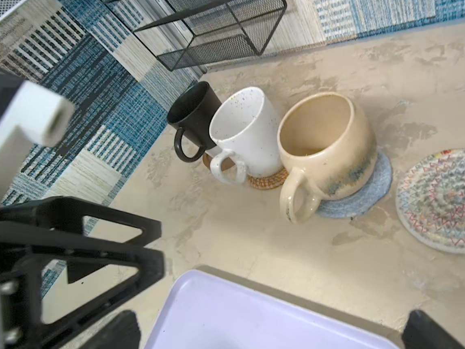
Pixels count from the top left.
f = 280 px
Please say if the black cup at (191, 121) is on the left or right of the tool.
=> left
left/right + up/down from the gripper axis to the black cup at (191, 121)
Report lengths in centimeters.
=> left 11.8 / down 3.5
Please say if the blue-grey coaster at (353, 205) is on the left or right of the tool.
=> right
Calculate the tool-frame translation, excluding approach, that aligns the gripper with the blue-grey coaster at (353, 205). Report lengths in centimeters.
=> right 9.6 / down 8.3
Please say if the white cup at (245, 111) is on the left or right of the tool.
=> left
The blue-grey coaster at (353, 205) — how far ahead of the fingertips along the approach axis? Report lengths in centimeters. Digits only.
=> 19.9
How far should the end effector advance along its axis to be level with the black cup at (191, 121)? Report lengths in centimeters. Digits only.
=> 34.7
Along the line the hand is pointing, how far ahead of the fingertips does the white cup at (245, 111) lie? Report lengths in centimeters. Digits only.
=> 34.1
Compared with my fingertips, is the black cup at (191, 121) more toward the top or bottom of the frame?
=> top
